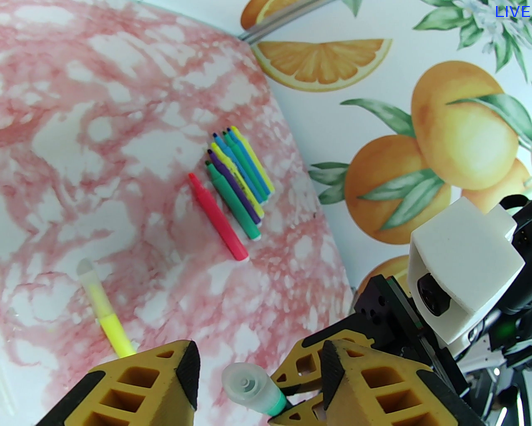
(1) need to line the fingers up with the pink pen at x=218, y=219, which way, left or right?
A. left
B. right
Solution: A. left
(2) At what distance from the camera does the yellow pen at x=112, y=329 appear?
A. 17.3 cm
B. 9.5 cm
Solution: A. 17.3 cm
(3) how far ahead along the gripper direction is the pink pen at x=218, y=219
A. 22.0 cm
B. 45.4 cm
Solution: A. 22.0 cm
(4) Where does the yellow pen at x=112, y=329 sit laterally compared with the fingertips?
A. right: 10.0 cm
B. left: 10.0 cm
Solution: B. left: 10.0 cm
